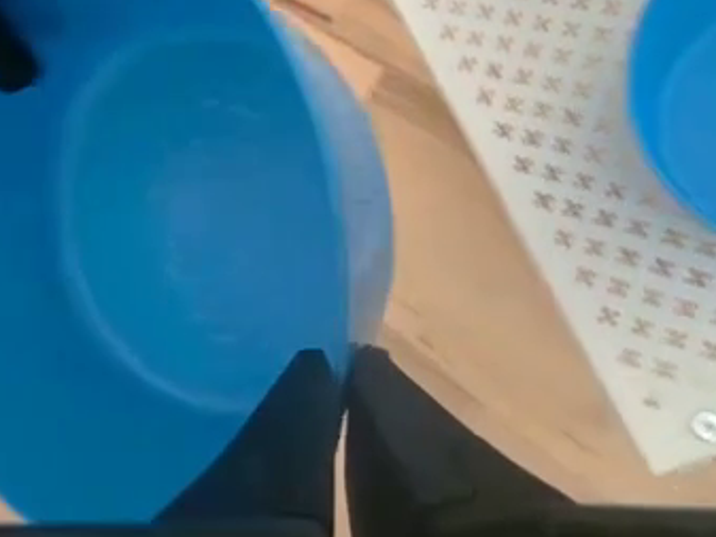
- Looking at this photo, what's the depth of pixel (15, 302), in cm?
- 15.8 cm
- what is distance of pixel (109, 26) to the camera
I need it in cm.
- 14.6 cm
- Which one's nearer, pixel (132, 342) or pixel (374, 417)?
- Pixel (374, 417)
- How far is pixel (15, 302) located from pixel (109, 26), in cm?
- 7.0 cm
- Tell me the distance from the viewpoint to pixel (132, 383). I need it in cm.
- 16.2 cm
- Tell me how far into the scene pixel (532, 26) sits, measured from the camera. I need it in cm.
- 28.0 cm
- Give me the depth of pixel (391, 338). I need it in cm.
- 41.6 cm
